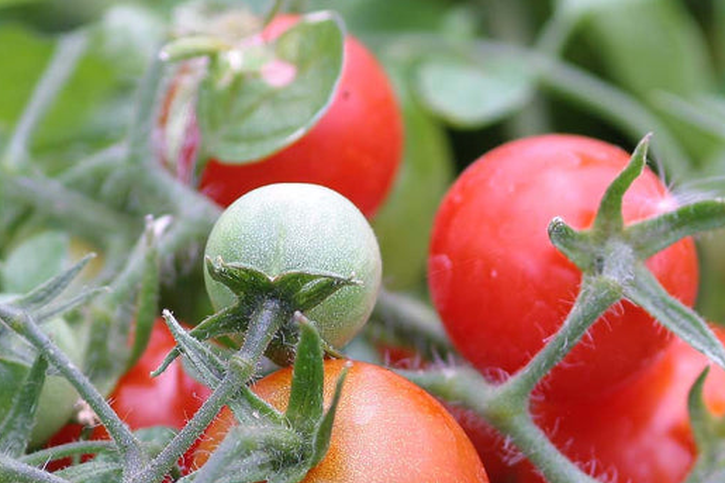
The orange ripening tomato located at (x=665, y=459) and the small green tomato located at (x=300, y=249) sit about 2.0 inches from each other.
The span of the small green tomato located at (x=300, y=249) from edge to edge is 0.6 inches.
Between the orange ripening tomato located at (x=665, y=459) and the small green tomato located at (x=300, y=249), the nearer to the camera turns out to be the small green tomato.
